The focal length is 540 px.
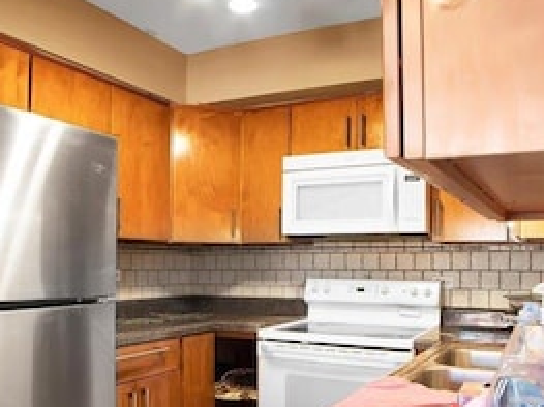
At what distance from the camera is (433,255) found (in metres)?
3.02

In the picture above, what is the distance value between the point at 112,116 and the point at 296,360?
1520 millimetres

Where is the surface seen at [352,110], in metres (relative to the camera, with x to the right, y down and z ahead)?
(0.43, -0.48, 2.95)

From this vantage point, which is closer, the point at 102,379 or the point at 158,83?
the point at 102,379

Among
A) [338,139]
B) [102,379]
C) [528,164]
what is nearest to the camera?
[528,164]

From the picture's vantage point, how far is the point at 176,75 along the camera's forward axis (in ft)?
10.8

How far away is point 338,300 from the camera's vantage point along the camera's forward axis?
307 centimetres

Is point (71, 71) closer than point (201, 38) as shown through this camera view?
Yes

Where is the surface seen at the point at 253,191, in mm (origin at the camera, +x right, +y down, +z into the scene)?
(-105, -57, 3179)

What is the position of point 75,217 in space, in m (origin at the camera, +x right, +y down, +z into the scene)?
(-0.66, 0.06, 1.84)

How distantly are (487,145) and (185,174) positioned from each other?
268 centimetres

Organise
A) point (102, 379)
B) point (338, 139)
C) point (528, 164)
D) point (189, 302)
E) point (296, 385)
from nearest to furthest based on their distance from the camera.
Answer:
point (528, 164) → point (102, 379) → point (296, 385) → point (338, 139) → point (189, 302)

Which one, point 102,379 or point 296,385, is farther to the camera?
point 296,385

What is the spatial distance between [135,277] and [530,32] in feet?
9.71

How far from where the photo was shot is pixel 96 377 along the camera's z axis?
1.86 m

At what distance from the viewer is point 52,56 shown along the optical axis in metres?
2.49

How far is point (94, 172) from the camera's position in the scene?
1.93 meters

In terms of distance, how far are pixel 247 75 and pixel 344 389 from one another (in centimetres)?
182

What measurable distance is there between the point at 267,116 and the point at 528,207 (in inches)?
77.6

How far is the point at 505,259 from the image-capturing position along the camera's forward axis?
9.29ft

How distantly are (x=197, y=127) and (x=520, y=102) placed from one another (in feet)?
9.06

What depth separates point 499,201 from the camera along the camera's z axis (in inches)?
47.6

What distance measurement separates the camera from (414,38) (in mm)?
572
